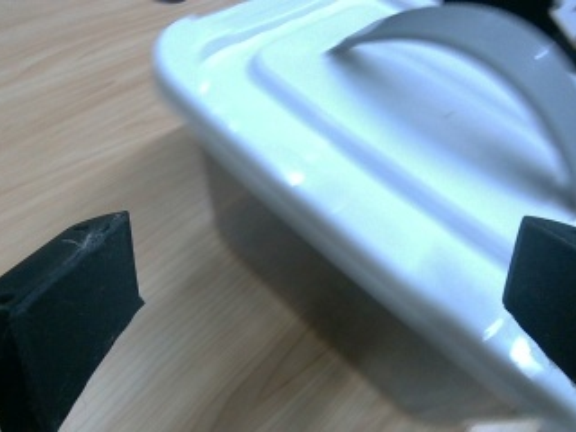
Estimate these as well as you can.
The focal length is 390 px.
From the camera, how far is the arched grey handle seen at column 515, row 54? About 15.0 cm from the camera.
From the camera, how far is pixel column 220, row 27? About 19.6 cm from the camera.
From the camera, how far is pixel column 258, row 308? About 23.9 cm from the camera.
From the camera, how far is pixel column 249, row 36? About 19.9 cm from the camera.
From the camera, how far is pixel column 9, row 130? About 30.1 cm from the camera.
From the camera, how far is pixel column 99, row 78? About 35.1 cm from the camera.
